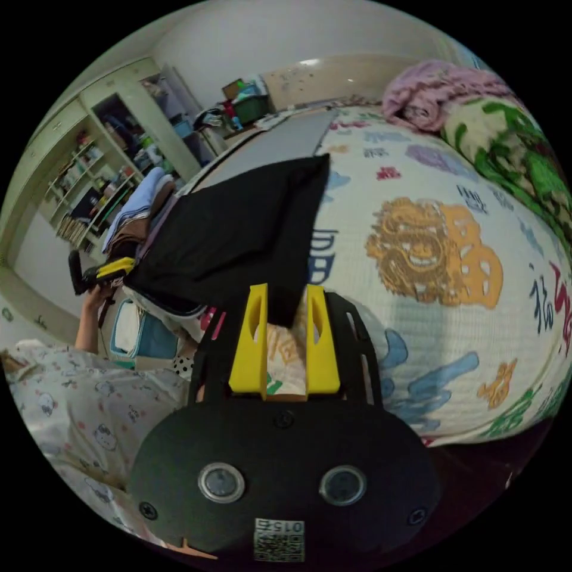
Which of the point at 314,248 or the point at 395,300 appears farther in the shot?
the point at 314,248

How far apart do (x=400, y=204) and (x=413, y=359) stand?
308 millimetres

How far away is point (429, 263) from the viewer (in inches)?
8.40

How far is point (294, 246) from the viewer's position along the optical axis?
32.6 centimetres

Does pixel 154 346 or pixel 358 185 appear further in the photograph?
pixel 154 346

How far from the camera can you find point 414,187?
29.2 centimetres

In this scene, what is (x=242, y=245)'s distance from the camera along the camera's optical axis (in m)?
0.366

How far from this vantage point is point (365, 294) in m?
0.248

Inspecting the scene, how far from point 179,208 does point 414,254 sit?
38.26 inches

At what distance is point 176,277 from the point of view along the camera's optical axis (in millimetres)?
432

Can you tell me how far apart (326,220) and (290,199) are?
0.118 m

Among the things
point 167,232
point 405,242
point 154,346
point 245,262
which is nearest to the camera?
point 405,242

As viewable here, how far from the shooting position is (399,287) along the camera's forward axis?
22.6 centimetres

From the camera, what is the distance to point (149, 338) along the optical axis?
3.529ft

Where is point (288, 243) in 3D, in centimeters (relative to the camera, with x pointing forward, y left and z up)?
(33.1, -0.4, 9.7)

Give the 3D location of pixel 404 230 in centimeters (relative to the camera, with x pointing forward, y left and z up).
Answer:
(25.8, -22.1, 11.6)

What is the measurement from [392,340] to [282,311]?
0.574 ft

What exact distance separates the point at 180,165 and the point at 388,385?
459.1 centimetres

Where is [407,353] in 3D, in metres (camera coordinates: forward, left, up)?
(0.187, -0.164, -0.082)

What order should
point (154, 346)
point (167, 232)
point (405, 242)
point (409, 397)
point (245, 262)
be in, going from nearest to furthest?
1. point (409, 397)
2. point (405, 242)
3. point (245, 262)
4. point (167, 232)
5. point (154, 346)

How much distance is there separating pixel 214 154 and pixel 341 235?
4090mm

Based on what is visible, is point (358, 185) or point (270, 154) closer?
point (358, 185)

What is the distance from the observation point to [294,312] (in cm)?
27.1
